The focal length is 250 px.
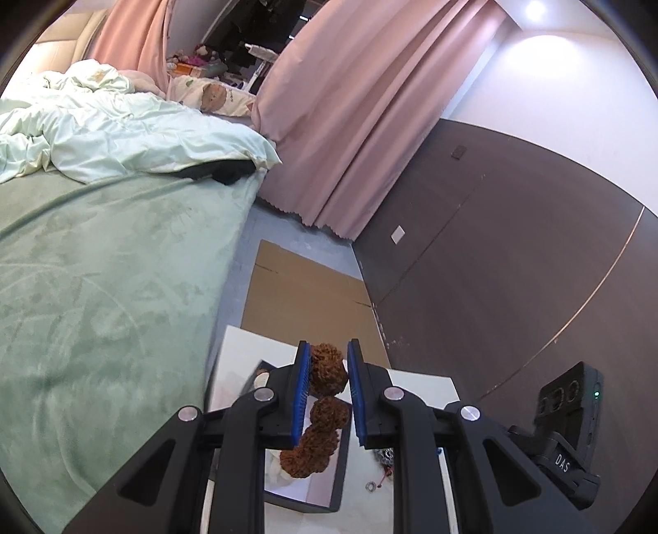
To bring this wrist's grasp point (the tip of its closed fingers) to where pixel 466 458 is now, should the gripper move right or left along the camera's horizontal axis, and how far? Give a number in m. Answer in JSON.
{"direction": "right", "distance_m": 0.039}

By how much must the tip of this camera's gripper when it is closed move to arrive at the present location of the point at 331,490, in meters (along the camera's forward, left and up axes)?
(0.033, -0.003, -0.145)

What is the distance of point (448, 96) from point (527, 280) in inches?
53.65

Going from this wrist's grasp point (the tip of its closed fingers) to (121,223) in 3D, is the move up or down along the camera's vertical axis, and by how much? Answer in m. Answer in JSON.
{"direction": "up", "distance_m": 0.131}

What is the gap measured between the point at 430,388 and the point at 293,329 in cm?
68.2

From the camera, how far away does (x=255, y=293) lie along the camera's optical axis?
104.1 centimetres

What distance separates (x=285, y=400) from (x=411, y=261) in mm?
1289

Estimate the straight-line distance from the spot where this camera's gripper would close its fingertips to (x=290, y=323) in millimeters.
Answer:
919

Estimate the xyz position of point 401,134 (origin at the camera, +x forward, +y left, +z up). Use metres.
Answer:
(1.380, -0.467, 0.946)

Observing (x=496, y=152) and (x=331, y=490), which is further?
(x=496, y=152)

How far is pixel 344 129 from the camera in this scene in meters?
1.351

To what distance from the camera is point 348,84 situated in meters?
1.163

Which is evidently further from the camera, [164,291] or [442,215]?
[442,215]

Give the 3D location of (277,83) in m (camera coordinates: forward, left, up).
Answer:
(1.030, 0.277, 1.069)

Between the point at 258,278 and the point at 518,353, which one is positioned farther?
the point at 258,278

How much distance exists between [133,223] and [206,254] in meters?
0.147

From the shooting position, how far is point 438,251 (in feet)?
3.705

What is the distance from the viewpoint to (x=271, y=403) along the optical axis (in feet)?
0.247

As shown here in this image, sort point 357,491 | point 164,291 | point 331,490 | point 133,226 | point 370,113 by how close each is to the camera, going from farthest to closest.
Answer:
point 370,113 > point 133,226 > point 164,291 > point 357,491 > point 331,490

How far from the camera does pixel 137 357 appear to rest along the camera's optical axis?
7.90 inches

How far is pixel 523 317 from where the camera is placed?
646 mm

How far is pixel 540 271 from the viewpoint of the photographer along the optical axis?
0.630m

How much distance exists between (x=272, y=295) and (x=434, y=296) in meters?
0.721

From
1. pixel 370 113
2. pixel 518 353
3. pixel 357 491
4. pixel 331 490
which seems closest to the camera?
pixel 331 490

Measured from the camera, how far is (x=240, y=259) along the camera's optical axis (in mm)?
1152

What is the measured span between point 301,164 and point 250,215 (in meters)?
0.455

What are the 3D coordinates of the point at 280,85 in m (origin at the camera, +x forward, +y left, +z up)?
(1.045, 0.260, 1.060)
